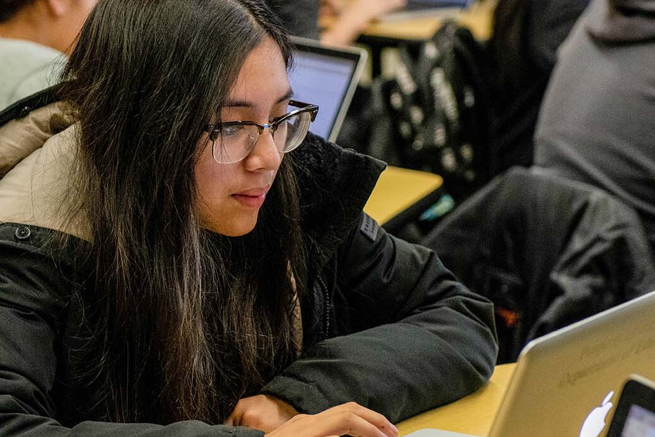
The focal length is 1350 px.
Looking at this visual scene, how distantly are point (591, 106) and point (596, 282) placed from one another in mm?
529

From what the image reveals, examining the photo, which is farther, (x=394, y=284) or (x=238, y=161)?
(x=394, y=284)

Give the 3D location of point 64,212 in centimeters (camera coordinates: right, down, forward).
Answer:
(-26, -1, 135)

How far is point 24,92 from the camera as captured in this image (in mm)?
2043

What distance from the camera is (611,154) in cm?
236

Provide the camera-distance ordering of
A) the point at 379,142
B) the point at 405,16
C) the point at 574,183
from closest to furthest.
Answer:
the point at 574,183 → the point at 379,142 → the point at 405,16

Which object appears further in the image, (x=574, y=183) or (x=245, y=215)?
(x=574, y=183)

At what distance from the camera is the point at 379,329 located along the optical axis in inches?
59.7

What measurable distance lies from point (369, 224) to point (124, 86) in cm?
40

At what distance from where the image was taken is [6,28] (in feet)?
7.54

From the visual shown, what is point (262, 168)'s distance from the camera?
1349mm

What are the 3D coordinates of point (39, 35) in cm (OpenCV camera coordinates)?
(-50, -32, 232)

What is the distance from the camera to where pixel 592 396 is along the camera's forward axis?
1.05 meters

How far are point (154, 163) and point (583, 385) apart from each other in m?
0.51

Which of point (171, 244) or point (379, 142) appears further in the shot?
point (379, 142)

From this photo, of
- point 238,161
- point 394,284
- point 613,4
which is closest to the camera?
point 238,161

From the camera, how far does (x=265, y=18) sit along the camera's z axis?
1.41 m

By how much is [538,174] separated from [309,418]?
923 millimetres

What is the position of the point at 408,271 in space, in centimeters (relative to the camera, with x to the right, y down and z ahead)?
(10, 6, 161)

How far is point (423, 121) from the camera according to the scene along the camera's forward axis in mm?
3126

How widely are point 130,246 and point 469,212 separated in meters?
0.84

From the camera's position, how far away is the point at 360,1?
464 centimetres

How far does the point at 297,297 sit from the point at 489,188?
0.61 metres
